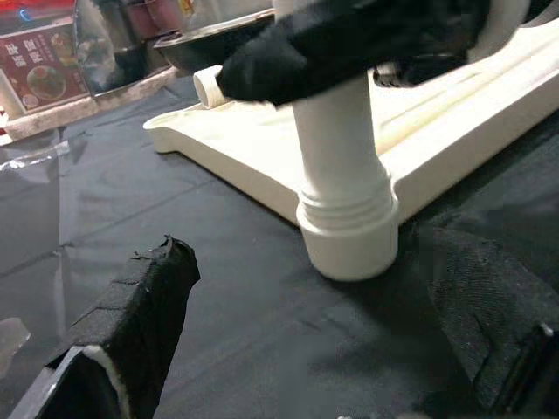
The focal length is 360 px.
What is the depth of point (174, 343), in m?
0.09
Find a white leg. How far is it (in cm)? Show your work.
Pixel: (348, 204)
Edge pixels: (301, 191), (385, 171)
Apparent span = sqrt((385 - 301)^2 + (191 - 171)^2) = 86 px
Real span: about 4.0 cm
Distance from the camera = focal length * real span / apparent span = 360 * 4.0 / 86 = 16.7 cm
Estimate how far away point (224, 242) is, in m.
0.25
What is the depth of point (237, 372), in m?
0.16
